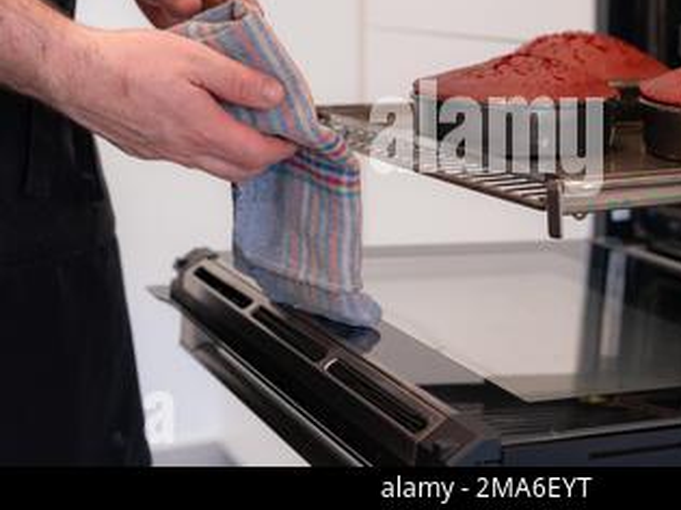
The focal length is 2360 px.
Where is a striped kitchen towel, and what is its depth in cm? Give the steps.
Position in the image: (292, 191)
Opposite edges: (236, 1), (336, 320)
Size in the image = sqrt((336 - 236)**2 + (320 - 1)**2) = 334 px
Actual size ~ 27.0 cm
Distance = focal length * actual size / size in the image = 2360 * 27.0 / 334 = 190.8 cm
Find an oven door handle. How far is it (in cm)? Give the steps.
Position in the image: (275, 409)
Opposite edges: (197, 344), (364, 465)
Size in the image = sqrt((364 - 197)**2 + (465 - 344)**2) = 206 px
Actual size ~ 16.6 cm
Distance = focal length * actual size / size in the image = 2360 * 16.6 / 206 = 190.2 cm
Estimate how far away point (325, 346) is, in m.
1.91
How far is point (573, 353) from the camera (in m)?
1.94
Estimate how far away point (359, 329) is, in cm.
196.6
